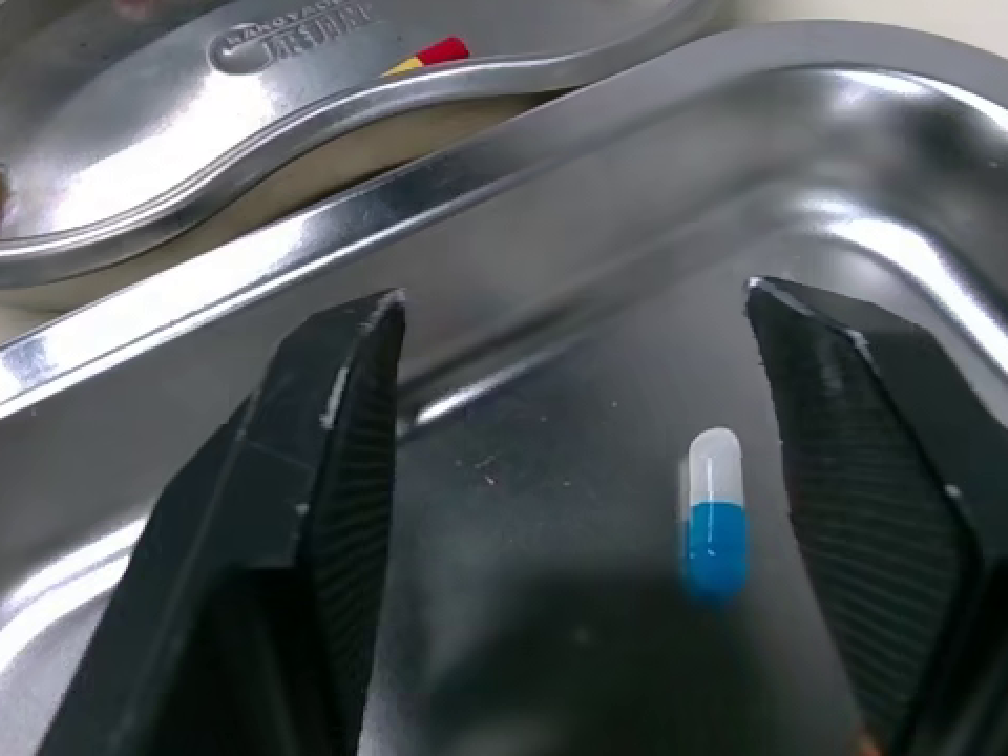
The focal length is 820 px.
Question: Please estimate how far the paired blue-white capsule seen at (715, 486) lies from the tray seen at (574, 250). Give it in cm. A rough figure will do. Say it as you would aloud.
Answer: four centimetres

